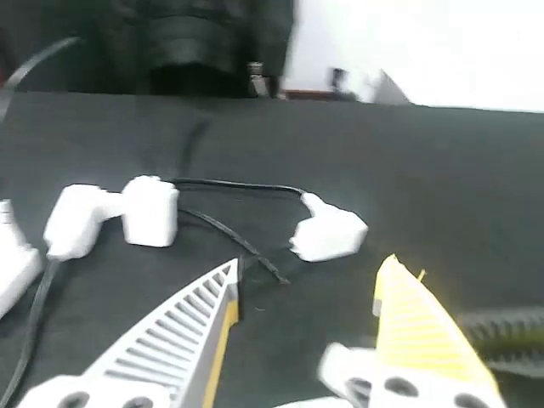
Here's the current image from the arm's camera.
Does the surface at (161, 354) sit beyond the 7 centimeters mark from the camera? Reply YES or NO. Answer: YES
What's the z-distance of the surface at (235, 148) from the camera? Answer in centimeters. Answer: 39.0 centimeters
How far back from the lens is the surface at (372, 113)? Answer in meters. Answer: 0.470 meters
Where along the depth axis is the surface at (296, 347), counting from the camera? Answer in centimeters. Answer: 25.2 centimeters
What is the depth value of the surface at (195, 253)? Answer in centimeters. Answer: 29.4 centimeters
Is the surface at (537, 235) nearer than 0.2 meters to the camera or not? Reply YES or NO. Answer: NO
